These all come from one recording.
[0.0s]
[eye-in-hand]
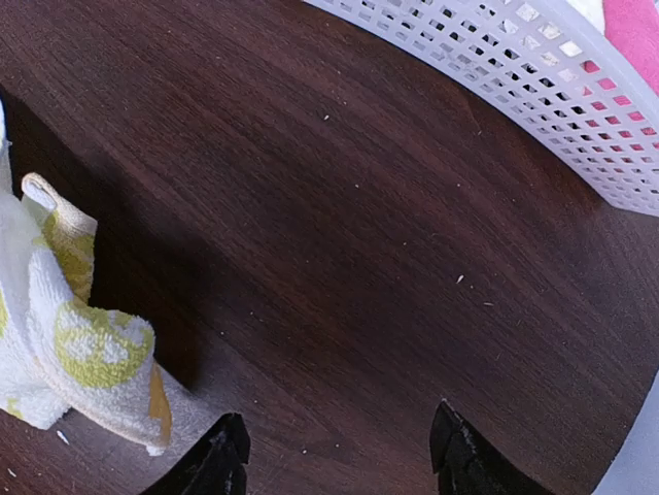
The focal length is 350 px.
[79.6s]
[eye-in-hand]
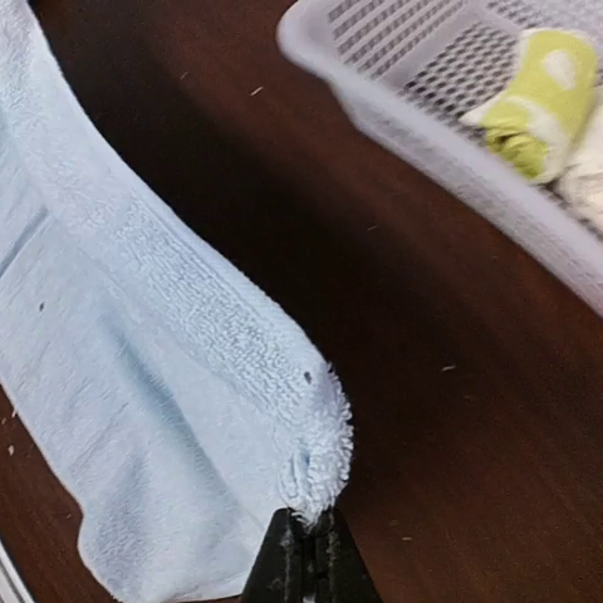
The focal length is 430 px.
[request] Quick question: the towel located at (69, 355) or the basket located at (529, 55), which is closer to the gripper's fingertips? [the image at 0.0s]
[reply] towel
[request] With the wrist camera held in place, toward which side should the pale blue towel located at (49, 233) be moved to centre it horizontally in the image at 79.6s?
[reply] right
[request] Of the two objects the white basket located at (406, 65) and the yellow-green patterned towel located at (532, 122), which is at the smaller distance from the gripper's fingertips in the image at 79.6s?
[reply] yellow-green patterned towel
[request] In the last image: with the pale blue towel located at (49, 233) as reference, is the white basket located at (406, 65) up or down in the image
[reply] up
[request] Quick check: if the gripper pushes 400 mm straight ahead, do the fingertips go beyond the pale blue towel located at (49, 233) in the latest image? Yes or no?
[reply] yes
